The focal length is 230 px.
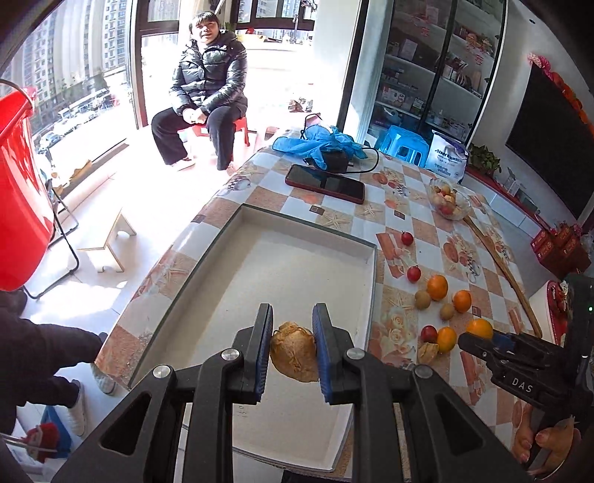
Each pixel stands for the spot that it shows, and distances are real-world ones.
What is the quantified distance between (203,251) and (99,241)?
2.570 feet

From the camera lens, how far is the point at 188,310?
245 millimetres

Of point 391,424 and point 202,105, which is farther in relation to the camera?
point 202,105

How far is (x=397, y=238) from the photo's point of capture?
0.37 m

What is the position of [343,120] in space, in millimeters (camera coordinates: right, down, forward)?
(361, -917, 1352)

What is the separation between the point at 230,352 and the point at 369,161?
0.60 m

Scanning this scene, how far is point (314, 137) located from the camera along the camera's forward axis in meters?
0.49

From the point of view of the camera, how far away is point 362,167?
1.717 feet

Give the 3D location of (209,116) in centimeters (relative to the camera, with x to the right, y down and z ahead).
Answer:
(-44.3, -74.2, 101.1)

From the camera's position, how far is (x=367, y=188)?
18.29 inches

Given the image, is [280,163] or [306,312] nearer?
[306,312]

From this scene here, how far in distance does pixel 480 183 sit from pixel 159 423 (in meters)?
2.34

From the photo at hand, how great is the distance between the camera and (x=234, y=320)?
24.6 centimetres

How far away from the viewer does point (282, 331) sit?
10.7 centimetres

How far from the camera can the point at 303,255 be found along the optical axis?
1.055ft

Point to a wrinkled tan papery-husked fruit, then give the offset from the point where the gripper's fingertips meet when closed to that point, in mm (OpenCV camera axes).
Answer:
[294,351], offset (2, 9, -33)

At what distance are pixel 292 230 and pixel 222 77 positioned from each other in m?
1.22

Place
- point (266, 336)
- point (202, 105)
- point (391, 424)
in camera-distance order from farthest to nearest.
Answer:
point (202, 105)
point (266, 336)
point (391, 424)

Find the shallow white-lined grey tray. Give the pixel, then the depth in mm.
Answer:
(366,293), 280 mm
